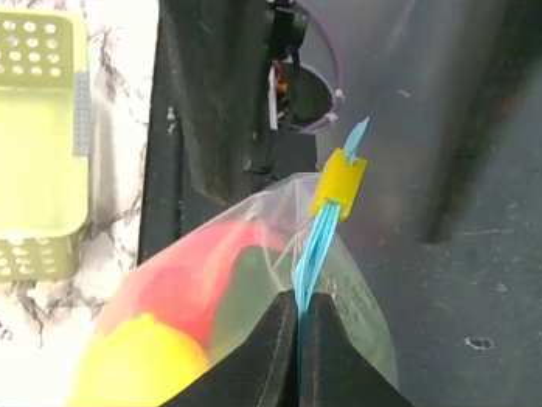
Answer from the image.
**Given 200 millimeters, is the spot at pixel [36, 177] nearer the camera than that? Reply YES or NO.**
NO

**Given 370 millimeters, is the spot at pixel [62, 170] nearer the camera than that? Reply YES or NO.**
NO

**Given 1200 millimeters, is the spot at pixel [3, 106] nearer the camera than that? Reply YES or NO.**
YES

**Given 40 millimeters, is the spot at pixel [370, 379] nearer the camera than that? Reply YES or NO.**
NO

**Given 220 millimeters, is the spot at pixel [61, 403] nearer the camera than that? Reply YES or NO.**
NO

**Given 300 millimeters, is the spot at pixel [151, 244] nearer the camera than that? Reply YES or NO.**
NO

